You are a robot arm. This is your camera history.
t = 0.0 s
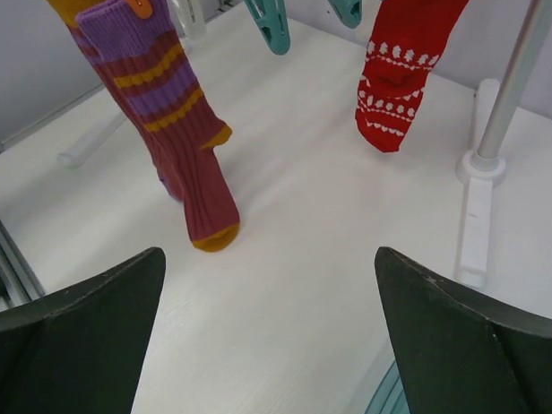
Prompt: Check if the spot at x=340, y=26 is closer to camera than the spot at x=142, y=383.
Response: No

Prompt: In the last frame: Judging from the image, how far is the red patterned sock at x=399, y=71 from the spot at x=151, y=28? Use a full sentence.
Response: The estimated distance from the spot at x=151, y=28 to the red patterned sock at x=399, y=71 is 251 millimetres.

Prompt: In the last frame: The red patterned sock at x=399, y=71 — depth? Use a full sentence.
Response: The camera is separated from the red patterned sock at x=399, y=71 by 376 millimetres.

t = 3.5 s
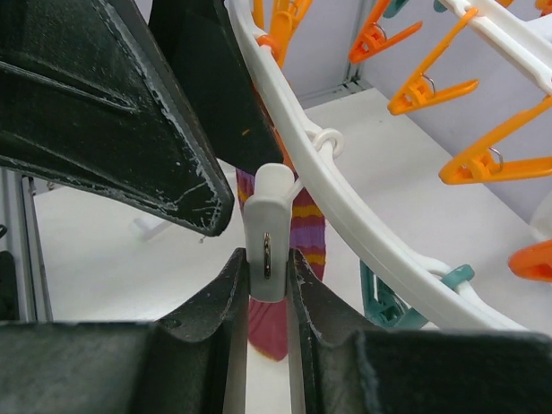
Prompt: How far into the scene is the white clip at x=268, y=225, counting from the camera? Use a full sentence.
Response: The camera sees the white clip at x=268, y=225 at a depth of 114 millimetres.

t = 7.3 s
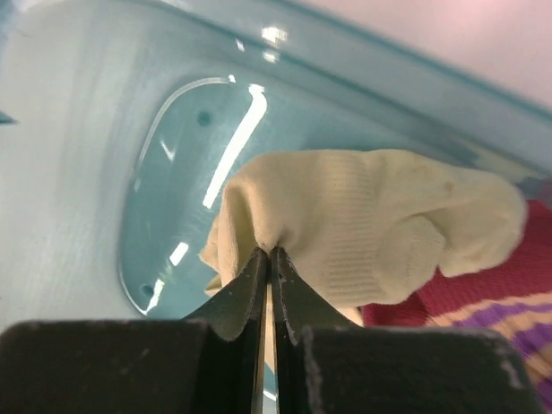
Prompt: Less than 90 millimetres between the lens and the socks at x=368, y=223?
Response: No

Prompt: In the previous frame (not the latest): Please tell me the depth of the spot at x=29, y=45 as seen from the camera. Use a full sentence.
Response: The photo places the spot at x=29, y=45 at a depth of 83 millimetres.

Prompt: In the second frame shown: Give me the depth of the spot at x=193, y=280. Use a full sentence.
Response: Measured from the camera, the spot at x=193, y=280 is 491 millimetres away.

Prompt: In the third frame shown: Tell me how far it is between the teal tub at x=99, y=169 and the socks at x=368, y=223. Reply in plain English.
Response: Straight-line distance, the teal tub at x=99, y=169 to the socks at x=368, y=223: 177 millimetres.

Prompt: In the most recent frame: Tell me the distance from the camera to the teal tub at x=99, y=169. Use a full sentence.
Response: The estimated depth of the teal tub at x=99, y=169 from the camera is 229 millimetres.

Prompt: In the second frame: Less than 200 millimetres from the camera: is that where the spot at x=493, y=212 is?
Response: No

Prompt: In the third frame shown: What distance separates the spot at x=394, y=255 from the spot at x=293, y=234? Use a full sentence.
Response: The distance separating the spot at x=394, y=255 and the spot at x=293, y=234 is roughly 47 millimetres.

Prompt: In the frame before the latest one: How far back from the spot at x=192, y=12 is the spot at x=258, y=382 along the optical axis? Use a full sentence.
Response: The difference in camera distance, the spot at x=258, y=382 minus the spot at x=192, y=12, is 279 millimetres.

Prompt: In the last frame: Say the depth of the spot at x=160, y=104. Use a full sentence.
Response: The camera sees the spot at x=160, y=104 at a depth of 205 millimetres.

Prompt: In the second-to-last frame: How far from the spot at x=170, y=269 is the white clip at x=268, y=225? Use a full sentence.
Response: The white clip at x=268, y=225 and the spot at x=170, y=269 are 420 millimetres apart.

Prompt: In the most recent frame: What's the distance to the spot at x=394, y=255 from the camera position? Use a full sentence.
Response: From the lens, the spot at x=394, y=255 is about 150 millimetres away.

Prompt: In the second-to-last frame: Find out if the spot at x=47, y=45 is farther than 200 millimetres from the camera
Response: No

